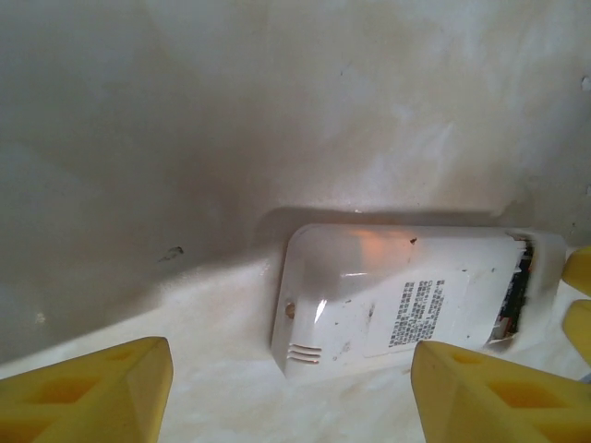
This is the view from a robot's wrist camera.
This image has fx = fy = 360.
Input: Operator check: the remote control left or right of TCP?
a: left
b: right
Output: b
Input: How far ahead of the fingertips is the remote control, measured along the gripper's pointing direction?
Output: 2.9 centimeters
